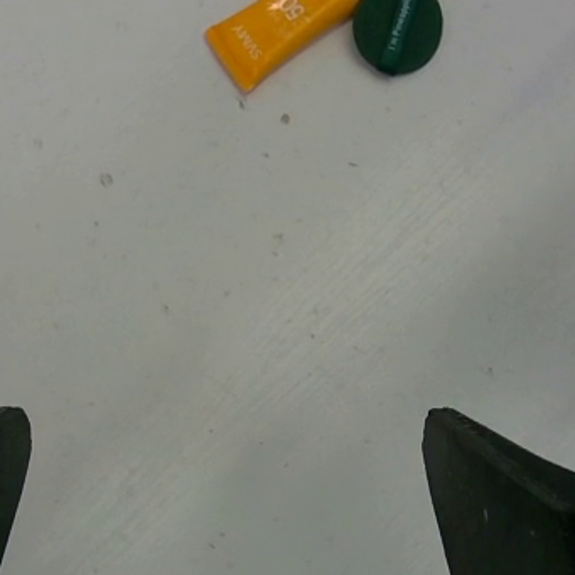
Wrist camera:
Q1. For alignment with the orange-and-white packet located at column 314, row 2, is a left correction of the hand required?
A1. nope

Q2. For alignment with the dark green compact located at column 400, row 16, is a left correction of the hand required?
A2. nope

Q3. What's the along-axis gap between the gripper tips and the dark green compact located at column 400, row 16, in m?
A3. 0.291 m

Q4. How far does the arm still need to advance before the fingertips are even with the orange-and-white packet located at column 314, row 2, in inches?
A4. 11.8 in

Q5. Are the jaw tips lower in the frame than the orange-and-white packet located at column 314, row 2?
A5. yep

